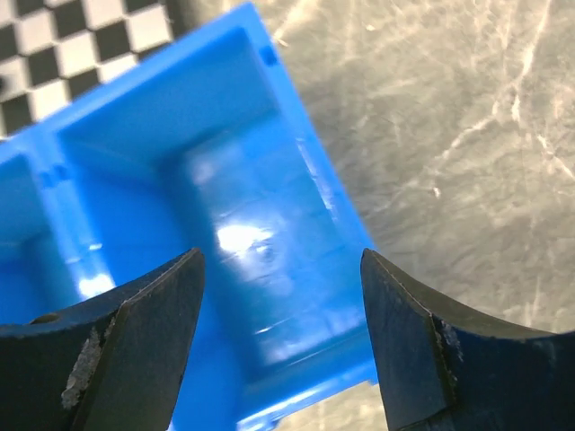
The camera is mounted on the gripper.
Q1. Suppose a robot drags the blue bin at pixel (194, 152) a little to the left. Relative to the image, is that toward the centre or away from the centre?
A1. Away from the centre

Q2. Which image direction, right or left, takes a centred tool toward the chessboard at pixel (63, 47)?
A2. Left

